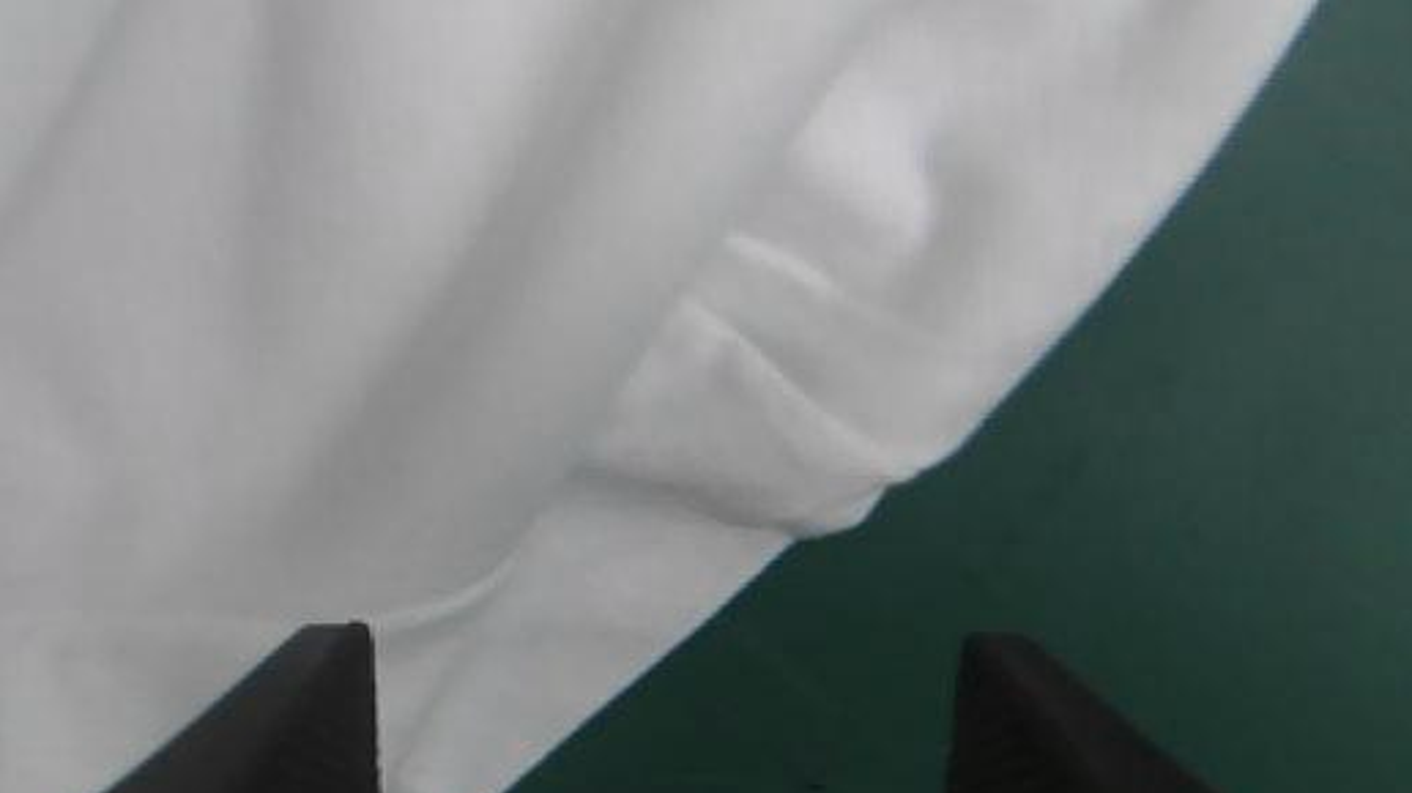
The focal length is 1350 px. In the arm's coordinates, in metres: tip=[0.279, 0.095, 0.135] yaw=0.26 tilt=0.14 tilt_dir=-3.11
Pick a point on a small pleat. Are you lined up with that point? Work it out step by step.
Small pleat: at (775, 422)
Where the gripper would land: (714, 499)
Gap right in the picture ~ 0.007 m
Gap up in the picture ~ 0.013 m
Picture right, in the arm's axes = (cos(yaw), sin(yaw)) = (cos(0.26), sin(0.26)) = (0.966, 0.257)
Picture up, in the arm's axes = (-sin(yaw), cos(yaw)) = (-0.257, 0.966)
Move = gap right * picture right + gap up * picture up = 0.007 * (0.966, 0.257) + 0.013 * (-0.257, 0.966) = (0.003, 0.014) m
Goal = tip + move = (0.279, 0.095) + (0.003, 0.014) = (0.282, 0.109) m
Distance to move = sqrt(0.003**2 + 0.014**2) = 0.014 m
Lined up (within 0.02 m)? 0.014 < 0.02, so yes
